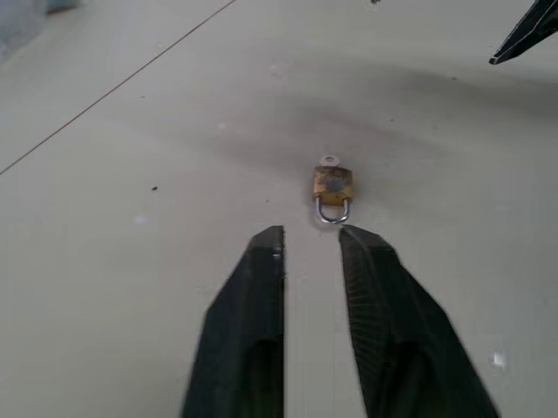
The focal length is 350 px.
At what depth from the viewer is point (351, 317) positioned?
8.4 centimetres

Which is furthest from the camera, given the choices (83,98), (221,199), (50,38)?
(50,38)

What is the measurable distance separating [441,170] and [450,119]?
0.056 m

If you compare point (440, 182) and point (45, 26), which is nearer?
point (440, 182)

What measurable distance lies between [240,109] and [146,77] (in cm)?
9.1

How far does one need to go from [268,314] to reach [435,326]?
30 millimetres

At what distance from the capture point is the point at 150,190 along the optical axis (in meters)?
0.200

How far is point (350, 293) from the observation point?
8.6 cm

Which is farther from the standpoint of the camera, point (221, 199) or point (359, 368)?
point (221, 199)

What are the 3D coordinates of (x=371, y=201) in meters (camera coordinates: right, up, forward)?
(0.054, 0.005, 0.199)

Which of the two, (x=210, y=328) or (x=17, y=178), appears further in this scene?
(x=17, y=178)

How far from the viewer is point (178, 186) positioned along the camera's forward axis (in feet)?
0.662

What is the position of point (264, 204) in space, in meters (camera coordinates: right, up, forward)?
(-0.008, 0.004, 0.195)

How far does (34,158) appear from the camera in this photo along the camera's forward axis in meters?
0.217

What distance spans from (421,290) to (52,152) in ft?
0.783

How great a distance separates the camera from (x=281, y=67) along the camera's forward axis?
289mm

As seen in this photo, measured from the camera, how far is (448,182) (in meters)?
0.211

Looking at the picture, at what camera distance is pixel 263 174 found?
0.210 metres

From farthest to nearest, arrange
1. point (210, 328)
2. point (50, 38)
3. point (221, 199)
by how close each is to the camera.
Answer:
1. point (50, 38)
2. point (221, 199)
3. point (210, 328)

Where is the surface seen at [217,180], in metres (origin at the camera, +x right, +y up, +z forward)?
(-0.036, 0.018, 0.206)

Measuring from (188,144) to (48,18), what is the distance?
0.247 metres

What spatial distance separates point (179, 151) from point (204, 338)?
177mm

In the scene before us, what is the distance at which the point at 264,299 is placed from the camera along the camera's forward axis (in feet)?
0.222
